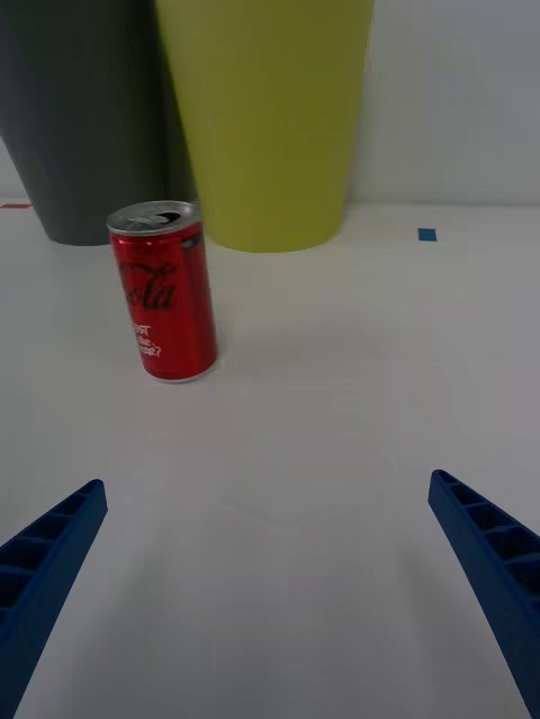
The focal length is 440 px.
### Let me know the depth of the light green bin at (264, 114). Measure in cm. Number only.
37.0

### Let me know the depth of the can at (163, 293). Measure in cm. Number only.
24.7

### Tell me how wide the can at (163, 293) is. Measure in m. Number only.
0.048

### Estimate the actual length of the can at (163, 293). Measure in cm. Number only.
10.9

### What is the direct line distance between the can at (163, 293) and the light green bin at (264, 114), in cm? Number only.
21.8

